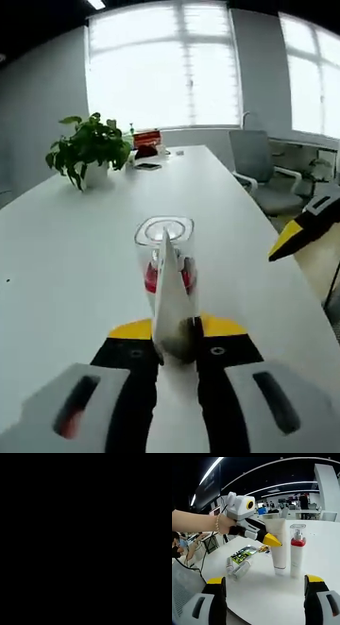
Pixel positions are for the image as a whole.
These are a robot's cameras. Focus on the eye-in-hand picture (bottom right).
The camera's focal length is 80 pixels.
Operator: What distance separates the white pump bottle at (296, 551) from the camera? No need to be exact. Tell me briefly.
Robot: 18 cm from the camera.
Operator: What's the distance from my viewpoint to the white squeeze tube at (279, 548)? No need to be exact. Answer in a sentence.
Robot: Its depth is about 21 cm.
Operator: Not the pixel distance, the real one: how far is point (220, 511) from the white squeeze tube at (279, 548)? No need to be exact. Answer in a sentence.
Robot: It comes to 72 cm.
Operator: Between point (289, 537) and point (223, 586), which is nearer the lens? Tell me briefly.
Robot: Going with point (223, 586).
Operator: Find the real distance, not the image one, between the white pump bottle at (296, 551) and point (232, 602). No need to be exact. Answer in a sentence.
Robot: I'd say 25 cm.
Operator: Tell me if point (220, 511) is nearer to the camera than 200 cm. Write 1 for yes and 0 for no.
Robot: 1
Operator: How far is point (223, 586) located from point (231, 509)? No need to be exact. Answer in a sentence.
Robot: It comes to 19 cm.
Operator: Which is closest to the camera between point (322, 522) and point (232, 602)? Answer in a sentence.
Robot: Point (232, 602) is the nearer one.
